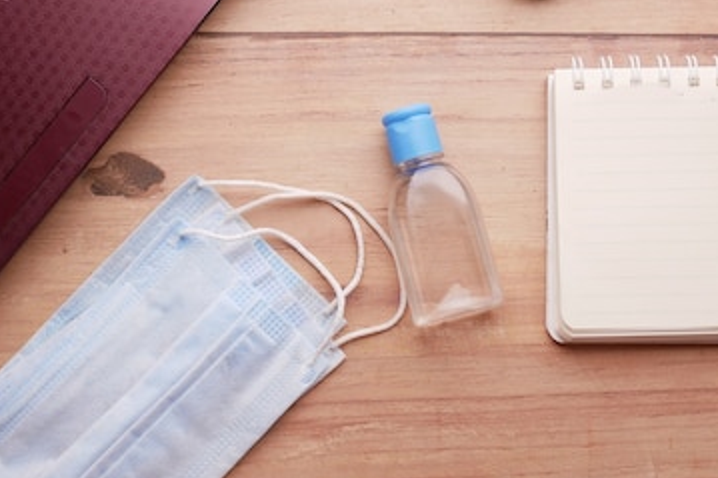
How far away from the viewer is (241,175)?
0.77 metres

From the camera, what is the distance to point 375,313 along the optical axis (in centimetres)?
77

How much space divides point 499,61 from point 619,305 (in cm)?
19

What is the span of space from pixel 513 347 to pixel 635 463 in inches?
4.4

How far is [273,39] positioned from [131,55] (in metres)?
0.10

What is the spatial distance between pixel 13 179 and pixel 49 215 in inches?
2.0

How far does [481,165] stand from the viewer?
775 millimetres

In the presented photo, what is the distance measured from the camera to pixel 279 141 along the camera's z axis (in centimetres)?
77

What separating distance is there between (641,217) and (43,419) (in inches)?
16.8

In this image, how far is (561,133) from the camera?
2.50 ft

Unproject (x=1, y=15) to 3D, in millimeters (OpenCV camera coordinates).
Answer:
(-225, -140, 701)

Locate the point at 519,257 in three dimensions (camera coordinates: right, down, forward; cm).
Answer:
(11, 1, 77)

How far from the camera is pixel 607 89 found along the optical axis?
764 mm

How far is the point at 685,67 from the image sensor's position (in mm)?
772

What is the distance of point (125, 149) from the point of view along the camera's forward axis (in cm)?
77

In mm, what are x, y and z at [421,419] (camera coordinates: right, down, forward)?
(42, 122, 757)

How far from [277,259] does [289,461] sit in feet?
0.45

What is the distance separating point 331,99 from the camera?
0.78 metres
